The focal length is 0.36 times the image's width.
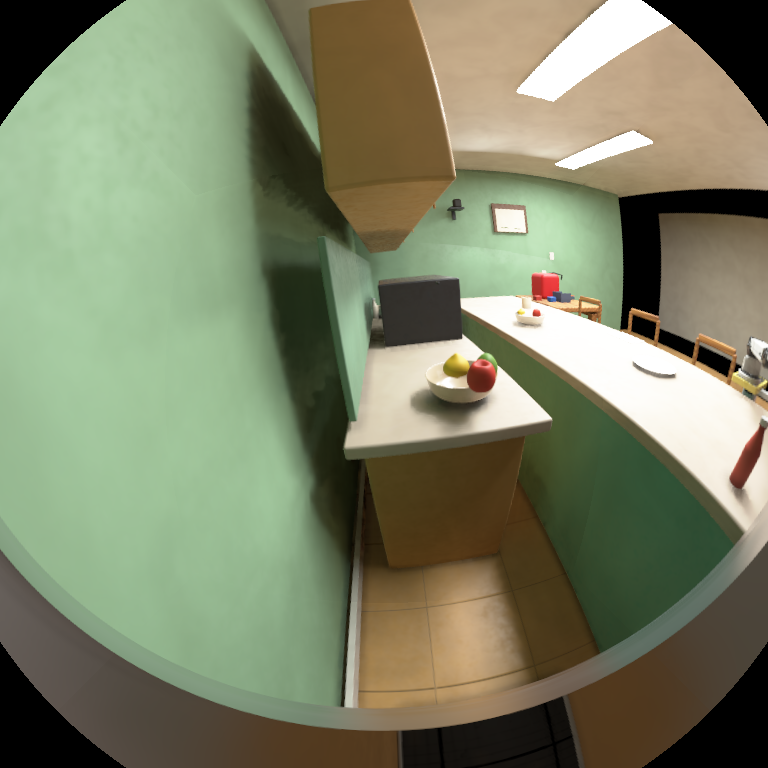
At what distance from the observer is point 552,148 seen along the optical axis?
2.105 m

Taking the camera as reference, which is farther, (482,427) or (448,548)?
(448,548)

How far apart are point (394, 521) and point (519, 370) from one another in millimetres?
1122

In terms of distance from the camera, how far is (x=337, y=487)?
131.2cm

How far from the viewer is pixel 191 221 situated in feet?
1.241

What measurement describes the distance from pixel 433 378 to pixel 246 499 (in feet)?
2.486

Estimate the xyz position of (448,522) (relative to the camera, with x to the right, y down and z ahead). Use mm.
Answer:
(274, 589, 1064)

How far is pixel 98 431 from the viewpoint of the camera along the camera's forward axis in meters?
0.198

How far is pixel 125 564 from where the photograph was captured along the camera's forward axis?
0.180m

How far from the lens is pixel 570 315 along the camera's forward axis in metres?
1.846

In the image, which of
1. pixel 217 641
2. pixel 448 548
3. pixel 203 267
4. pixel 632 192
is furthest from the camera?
pixel 632 192

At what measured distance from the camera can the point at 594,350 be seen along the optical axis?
110.7cm

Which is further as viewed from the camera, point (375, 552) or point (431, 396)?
point (375, 552)

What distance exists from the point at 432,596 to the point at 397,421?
0.927m

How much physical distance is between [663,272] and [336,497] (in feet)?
27.158

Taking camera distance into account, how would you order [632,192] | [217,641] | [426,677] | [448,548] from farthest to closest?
1. [632,192]
2. [448,548]
3. [426,677]
4. [217,641]

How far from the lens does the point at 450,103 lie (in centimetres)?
149.0

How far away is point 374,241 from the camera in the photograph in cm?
197.5

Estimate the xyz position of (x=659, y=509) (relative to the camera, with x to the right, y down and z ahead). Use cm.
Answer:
(82.6, 37.6, 47.8)

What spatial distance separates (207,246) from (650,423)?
3.972 ft

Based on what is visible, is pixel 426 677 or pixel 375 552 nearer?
pixel 426 677

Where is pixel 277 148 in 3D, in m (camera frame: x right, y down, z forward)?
(-0.425, -0.939, 0.773)

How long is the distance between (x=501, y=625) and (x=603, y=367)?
121.4 cm
